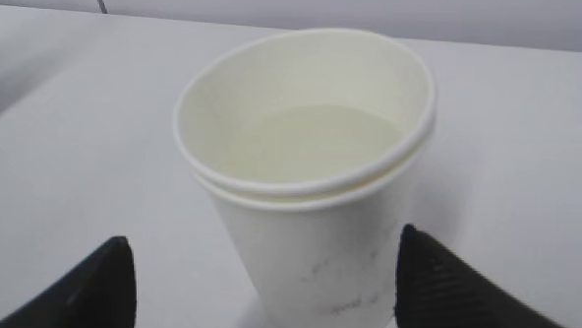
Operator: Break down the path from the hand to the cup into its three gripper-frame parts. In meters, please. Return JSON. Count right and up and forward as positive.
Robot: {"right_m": 0.013, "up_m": 0.006, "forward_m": 0.001}
